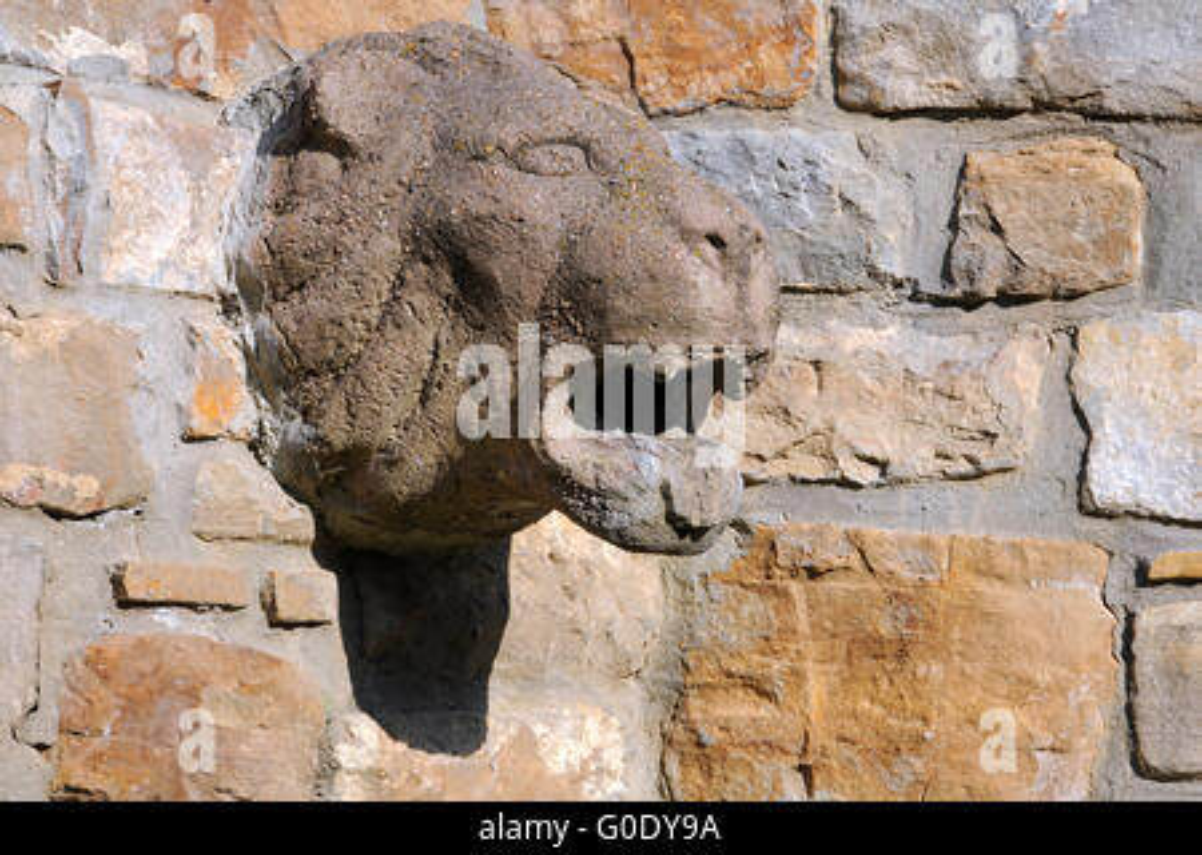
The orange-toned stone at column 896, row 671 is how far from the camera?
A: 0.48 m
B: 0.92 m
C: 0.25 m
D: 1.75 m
D
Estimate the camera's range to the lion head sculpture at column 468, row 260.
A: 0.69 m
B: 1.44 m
B
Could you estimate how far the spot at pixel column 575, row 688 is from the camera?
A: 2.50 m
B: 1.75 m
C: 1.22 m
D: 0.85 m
B
